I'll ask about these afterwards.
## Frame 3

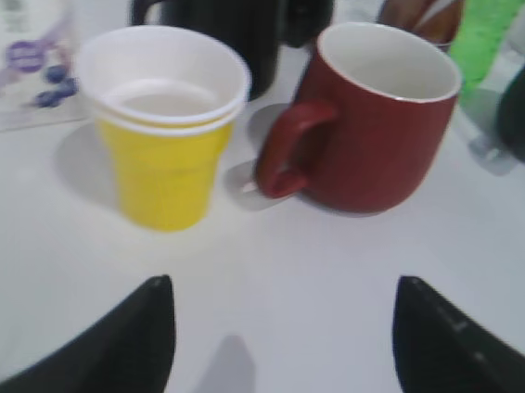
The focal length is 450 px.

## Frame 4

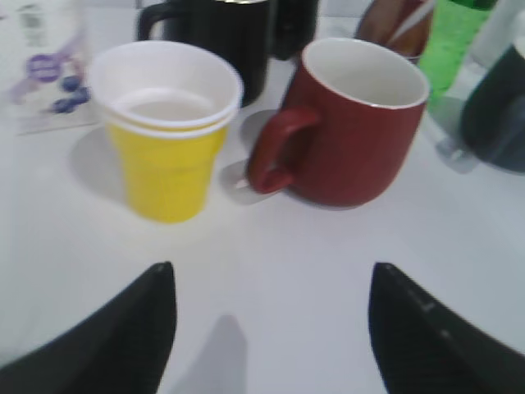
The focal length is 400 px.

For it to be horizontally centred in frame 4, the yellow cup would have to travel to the right.
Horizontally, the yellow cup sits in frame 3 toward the left.
